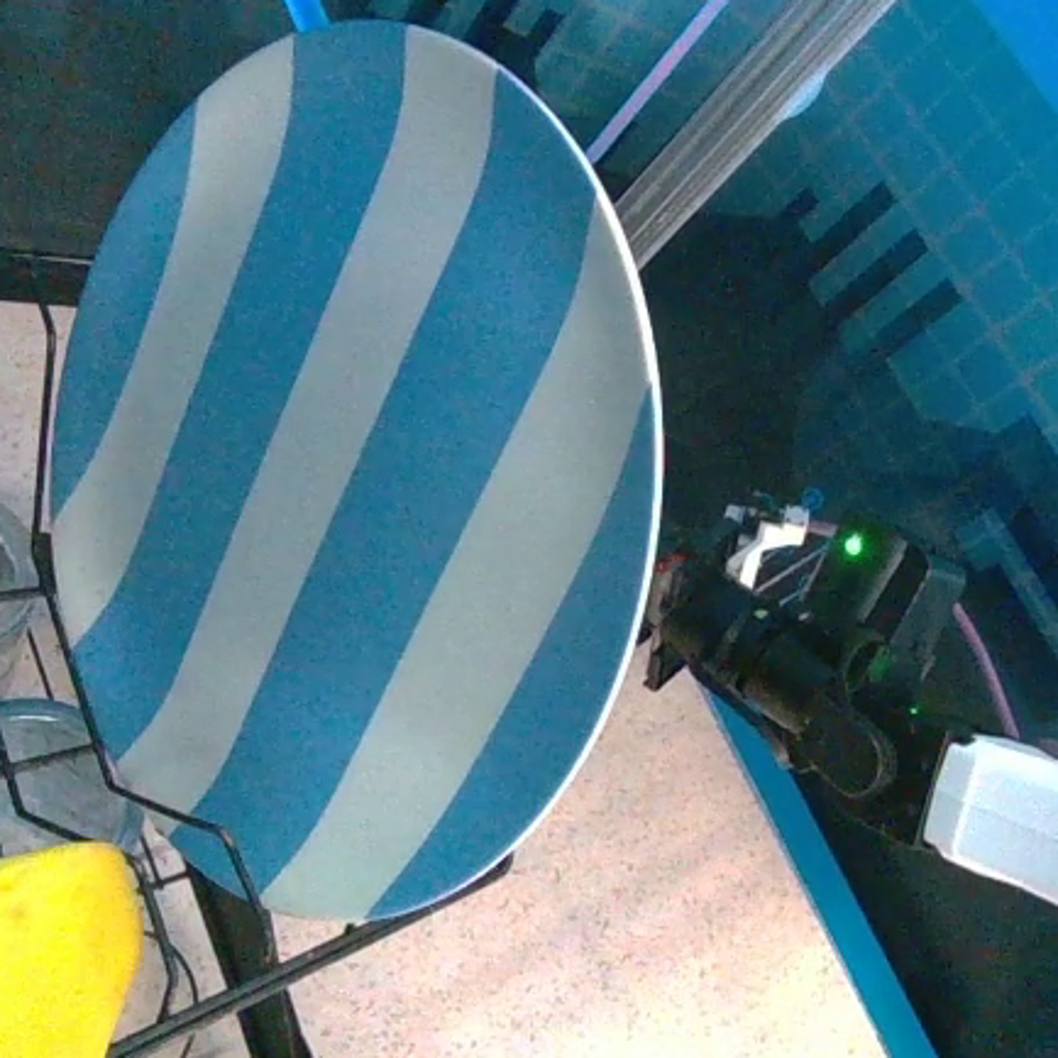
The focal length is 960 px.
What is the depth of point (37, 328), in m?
0.54
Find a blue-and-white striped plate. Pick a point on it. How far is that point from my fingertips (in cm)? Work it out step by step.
Where the fingertips would meet: pixel (606, 902), depth ≈ 9.3 cm
Blue-and-white striped plate: pixel (357, 463), depth ≈ 21.3 cm
Ahead = object depth - fingertip depth = 21.3 - 9.3 = 12.0 cm
Right of the fingertips ≈ -5.4 cm
Down from the fingertips ≈ -5.4 cm
Distance = √(ahead² + right² + down²) = √(12.0² + (-5.4)² + (-5.4)²) = 14.2 cm
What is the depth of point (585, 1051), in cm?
52.2
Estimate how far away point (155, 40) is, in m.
0.48
